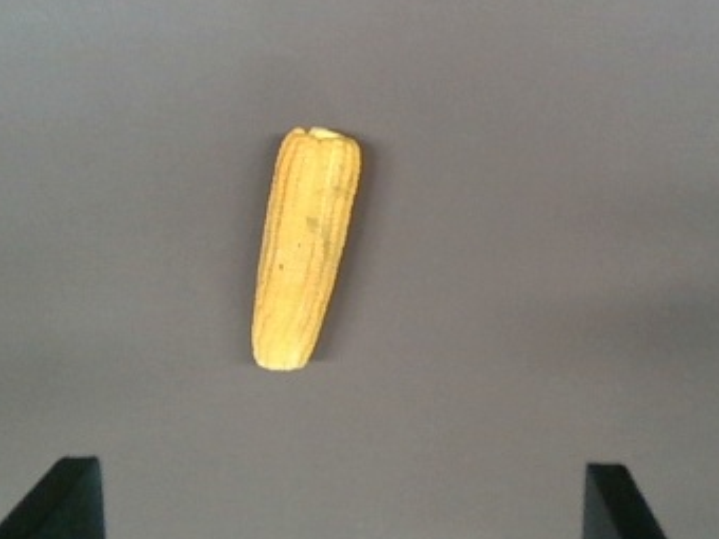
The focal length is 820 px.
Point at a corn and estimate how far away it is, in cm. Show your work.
Position in the image: (318, 170)
Edge pixels: (278, 368), (325, 130)
Size in the image = √((325 − 278)² + (368 − 130)²) = 243 px
Actual size ≈ 15.4 cm
Distance = focal length × actual size / size in the image = 820 × 15.4 / 243 = 52.0 cm
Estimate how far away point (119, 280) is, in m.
0.547
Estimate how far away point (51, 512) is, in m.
0.128
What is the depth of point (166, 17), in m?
0.515
